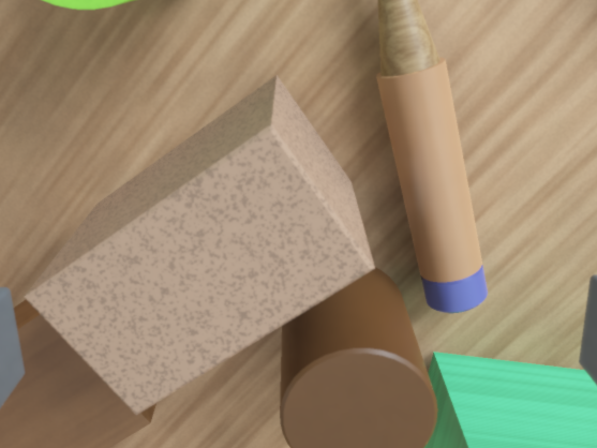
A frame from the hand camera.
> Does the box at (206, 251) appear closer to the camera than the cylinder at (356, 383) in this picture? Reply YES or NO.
YES
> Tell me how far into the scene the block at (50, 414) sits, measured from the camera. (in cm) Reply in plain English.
The distance between the camera and the block at (50, 414) comes out to 18.0 cm.
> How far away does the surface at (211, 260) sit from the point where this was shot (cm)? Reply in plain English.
The surface at (211, 260) lies at roughly 13.2 cm from the camera.
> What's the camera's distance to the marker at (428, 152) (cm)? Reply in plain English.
The depth of the marker at (428, 152) is 16.7 cm.
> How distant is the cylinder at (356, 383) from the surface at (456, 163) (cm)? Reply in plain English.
In the real scene, the surface at (456, 163) and the cylinder at (356, 383) are separated by 6.0 cm, point to point.
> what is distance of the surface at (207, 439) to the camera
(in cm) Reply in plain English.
The scene depth at the surface at (207, 439) is 21.9 cm.
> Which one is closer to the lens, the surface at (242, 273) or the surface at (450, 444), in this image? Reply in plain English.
The surface at (242, 273) and the surface at (450, 444) differ in depth, and the closer of them is the surface at (242, 273).
